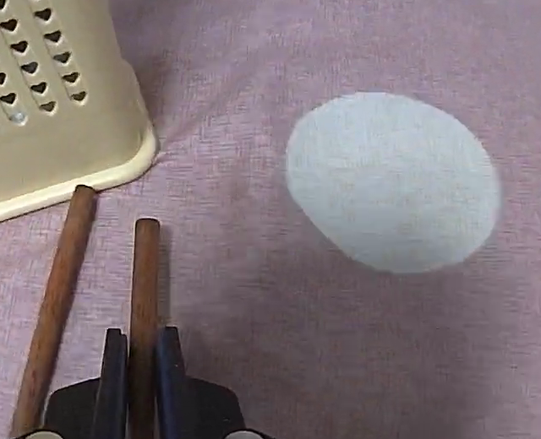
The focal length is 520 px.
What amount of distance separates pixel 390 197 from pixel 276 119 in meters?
0.046

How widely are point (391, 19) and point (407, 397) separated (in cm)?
14.8

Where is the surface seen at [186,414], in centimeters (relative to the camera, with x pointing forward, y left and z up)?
(8.9, 1.4, -3.5)

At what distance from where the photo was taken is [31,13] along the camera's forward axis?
0.102 m

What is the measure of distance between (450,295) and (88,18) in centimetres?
11.9

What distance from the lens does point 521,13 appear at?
0.208 m

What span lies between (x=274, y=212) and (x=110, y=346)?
0.065m

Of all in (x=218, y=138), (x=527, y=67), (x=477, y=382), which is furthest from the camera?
(x=527, y=67)

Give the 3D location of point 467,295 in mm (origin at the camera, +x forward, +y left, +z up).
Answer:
(138, -56, -21)

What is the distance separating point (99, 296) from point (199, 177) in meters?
0.048

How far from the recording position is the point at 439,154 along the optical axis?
0.538 feet

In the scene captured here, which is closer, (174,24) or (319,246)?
(319,246)

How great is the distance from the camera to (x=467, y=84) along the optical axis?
0.182 meters

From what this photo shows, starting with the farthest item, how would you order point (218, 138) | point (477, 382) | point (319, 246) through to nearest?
point (218, 138) → point (319, 246) → point (477, 382)

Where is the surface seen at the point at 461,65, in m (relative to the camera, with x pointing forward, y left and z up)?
(0.188, -0.077, 0.058)

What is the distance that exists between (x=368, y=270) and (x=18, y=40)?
4.28 inches

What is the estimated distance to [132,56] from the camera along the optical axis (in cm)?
19.3

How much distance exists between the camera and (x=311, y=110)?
0.572 feet

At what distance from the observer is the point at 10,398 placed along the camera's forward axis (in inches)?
4.80

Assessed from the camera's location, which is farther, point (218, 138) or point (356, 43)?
point (356, 43)

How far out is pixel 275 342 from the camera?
5.19 inches

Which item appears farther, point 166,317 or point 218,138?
point 218,138

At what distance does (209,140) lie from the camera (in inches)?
6.62
